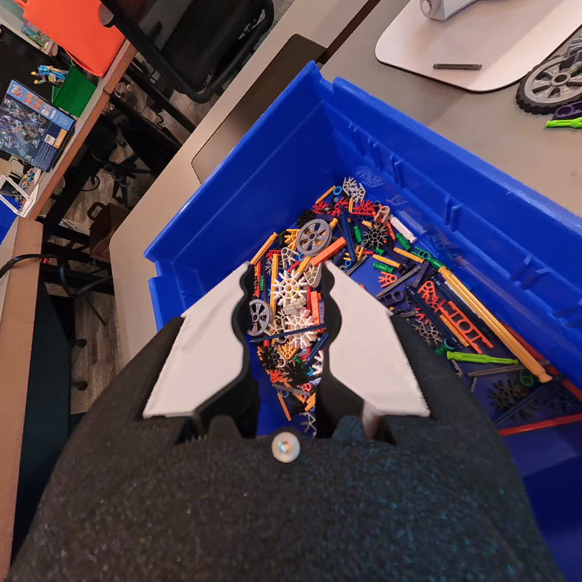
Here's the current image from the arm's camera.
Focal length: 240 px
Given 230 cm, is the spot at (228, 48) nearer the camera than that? Yes.
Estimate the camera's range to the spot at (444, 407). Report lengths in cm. 6.3 cm.
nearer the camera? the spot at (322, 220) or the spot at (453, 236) The spot at (453, 236).
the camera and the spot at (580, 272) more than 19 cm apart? No.
